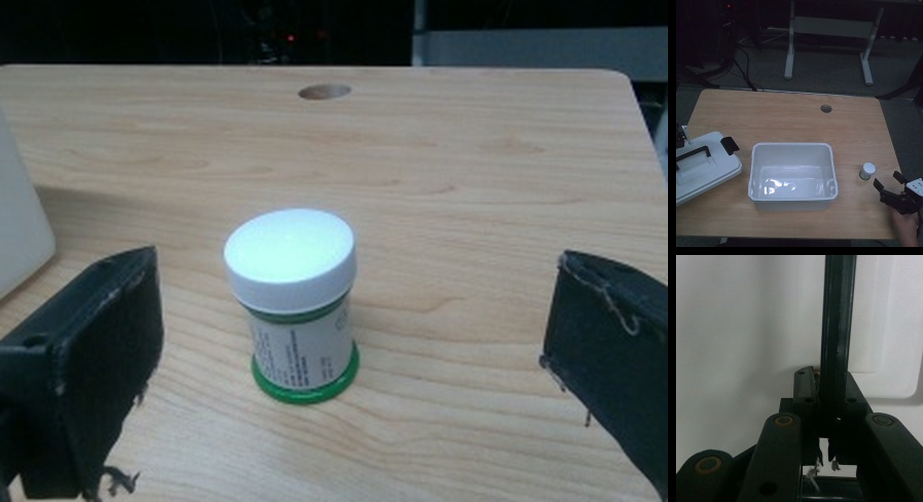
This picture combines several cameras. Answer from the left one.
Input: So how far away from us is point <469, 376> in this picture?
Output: 6.7 in.
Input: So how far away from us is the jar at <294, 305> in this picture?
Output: 5.4 in.
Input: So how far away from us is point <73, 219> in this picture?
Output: 11.1 in.
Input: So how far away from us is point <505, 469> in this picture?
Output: 5.5 in.
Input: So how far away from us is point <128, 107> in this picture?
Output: 18.0 in.
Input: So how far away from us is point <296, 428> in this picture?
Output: 6.1 in.
